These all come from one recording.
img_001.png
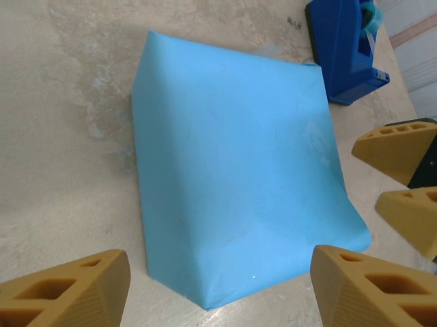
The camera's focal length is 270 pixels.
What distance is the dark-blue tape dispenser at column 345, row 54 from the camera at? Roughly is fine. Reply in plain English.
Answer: It's about 337mm away.
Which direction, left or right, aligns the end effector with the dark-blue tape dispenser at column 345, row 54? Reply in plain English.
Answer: Right!
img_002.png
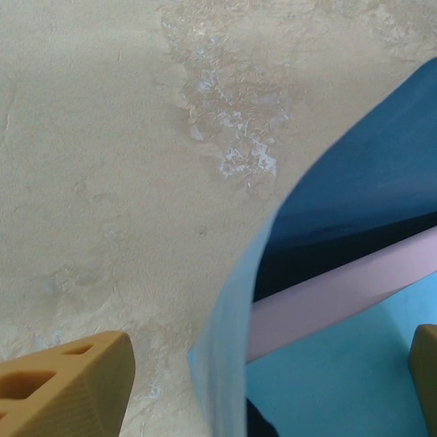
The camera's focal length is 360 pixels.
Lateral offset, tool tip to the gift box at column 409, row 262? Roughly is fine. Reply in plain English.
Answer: Roughly 41mm right for the gift box at column 409, row 262.
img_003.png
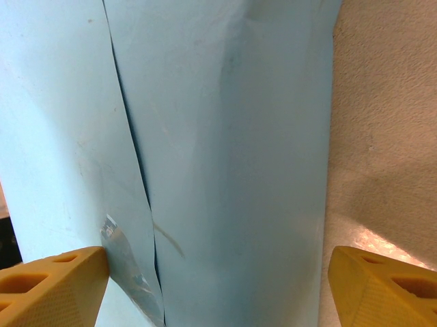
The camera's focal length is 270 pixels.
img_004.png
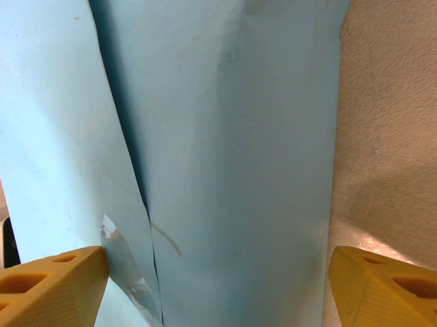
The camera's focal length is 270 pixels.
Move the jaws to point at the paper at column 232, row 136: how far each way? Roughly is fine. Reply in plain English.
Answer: Translate 4mm right and 46mm up.
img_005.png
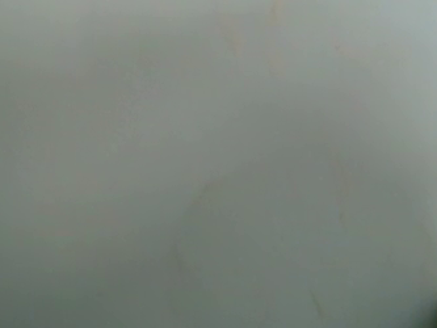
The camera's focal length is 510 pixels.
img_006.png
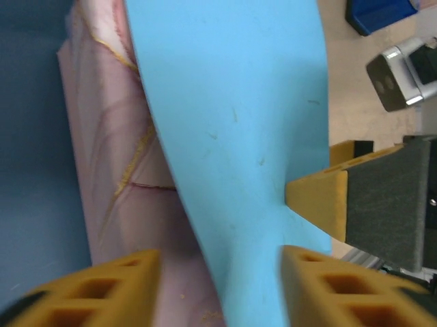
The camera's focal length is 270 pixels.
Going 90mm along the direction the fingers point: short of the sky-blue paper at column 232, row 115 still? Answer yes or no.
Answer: no
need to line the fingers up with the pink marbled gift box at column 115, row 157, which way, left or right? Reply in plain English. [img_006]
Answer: Left!
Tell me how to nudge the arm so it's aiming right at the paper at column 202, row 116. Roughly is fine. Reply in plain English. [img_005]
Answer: Move 0mm right and 42mm up.
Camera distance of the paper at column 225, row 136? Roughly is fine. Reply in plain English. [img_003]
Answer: About 74mm from the camera.
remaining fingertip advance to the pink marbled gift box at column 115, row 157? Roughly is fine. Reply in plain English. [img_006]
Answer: Something like 17mm.
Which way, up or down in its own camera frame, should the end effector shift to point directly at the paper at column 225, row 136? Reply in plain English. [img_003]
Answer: Go up.
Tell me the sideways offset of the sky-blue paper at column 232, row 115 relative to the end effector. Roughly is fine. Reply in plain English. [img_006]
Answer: That's 7mm right.
